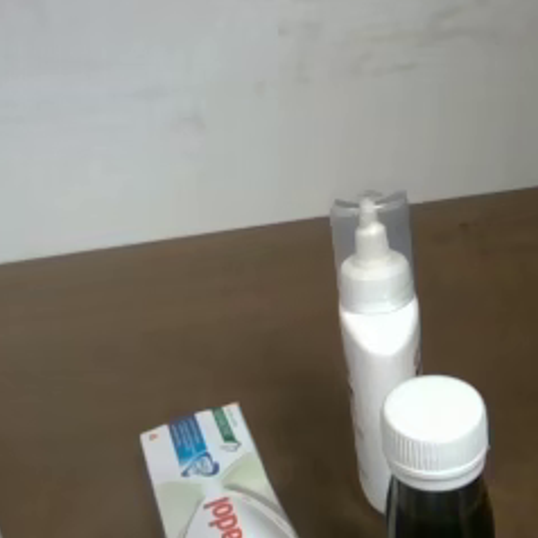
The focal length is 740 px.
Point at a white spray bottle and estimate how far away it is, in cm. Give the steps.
Location: (378, 353)
Opposite edges: (344, 357), (419, 350)
Size in the image = sqrt((419 - 344)^2 + (357 - 350)^2) = 75 px
True size ≈ 2.9 cm
Depth = focal length * true size / size in the image = 740 * 2.9 / 75 = 28.6 cm
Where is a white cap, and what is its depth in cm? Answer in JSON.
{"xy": [435, 432], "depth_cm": 20.3}
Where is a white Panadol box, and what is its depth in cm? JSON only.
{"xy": [229, 530], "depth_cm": 29.9}
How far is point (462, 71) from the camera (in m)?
0.573
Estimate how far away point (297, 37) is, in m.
0.569
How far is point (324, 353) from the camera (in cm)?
44.6
